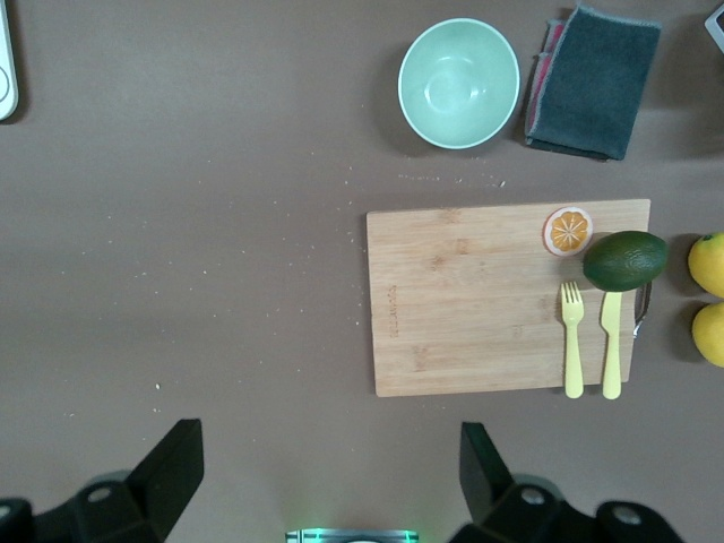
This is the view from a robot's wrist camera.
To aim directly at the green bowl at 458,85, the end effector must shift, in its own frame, up.
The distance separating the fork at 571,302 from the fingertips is 438 millimetres.
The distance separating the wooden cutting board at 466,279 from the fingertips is 383 millimetres.
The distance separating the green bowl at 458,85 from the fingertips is 412 millimetres.
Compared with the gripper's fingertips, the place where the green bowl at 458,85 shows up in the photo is higher.
